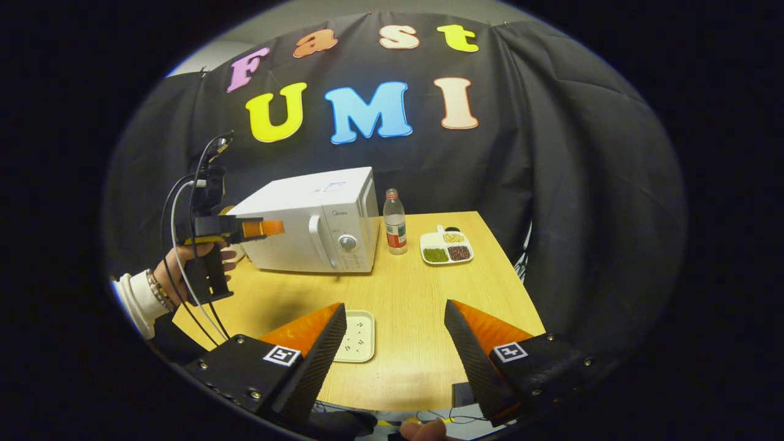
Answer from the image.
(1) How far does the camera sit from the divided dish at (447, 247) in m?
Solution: 0.579
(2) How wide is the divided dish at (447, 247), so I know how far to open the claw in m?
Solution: 0.163
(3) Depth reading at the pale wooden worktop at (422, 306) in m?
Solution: 0.418
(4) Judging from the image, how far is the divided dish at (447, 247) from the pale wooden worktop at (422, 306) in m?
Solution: 0.233
